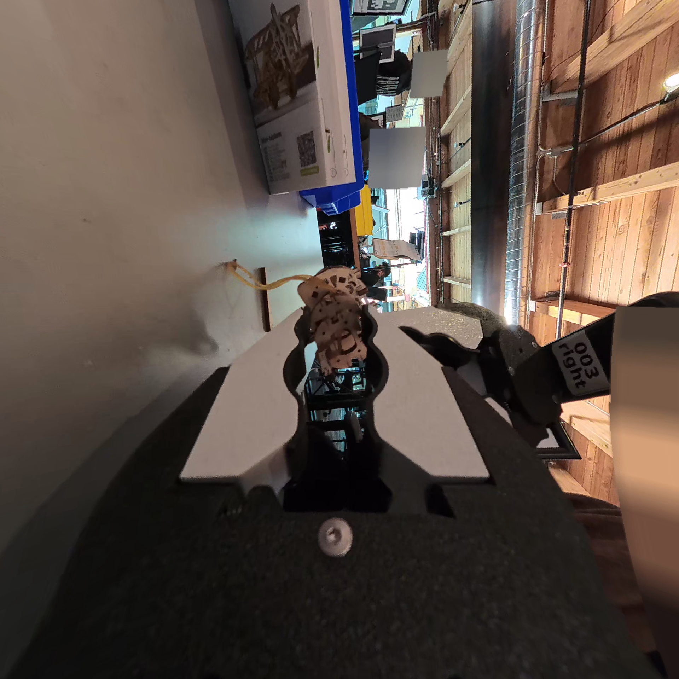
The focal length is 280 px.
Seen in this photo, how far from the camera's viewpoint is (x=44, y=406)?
0.068m

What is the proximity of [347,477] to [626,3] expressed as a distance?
4.736 meters

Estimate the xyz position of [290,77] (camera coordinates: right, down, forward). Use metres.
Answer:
(-0.035, -0.191, 0.207)

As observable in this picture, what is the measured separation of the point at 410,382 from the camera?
0.293ft

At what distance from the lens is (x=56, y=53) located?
3.15 inches

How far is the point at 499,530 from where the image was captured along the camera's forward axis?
0.054 metres

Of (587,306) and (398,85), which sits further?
(587,306)

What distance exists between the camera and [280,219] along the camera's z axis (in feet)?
1.039

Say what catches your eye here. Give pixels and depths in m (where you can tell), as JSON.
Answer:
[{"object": "blue bin", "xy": [338, 199]}, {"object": "small wooden gear assembly", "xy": [340, 330], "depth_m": 0.143}, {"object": "yellow rubber band", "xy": [252, 283]}]

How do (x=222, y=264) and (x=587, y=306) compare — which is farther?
(x=587, y=306)

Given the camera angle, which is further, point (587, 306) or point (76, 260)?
point (587, 306)

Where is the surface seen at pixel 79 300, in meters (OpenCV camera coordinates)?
(-0.072, -0.011, 0.079)

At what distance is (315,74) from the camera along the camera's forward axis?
19.2cm

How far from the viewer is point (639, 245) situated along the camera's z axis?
2.775 m

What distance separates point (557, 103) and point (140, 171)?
4991mm

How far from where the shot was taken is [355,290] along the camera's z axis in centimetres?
16.4

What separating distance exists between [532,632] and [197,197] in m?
0.186

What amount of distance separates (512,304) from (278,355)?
433.6 cm
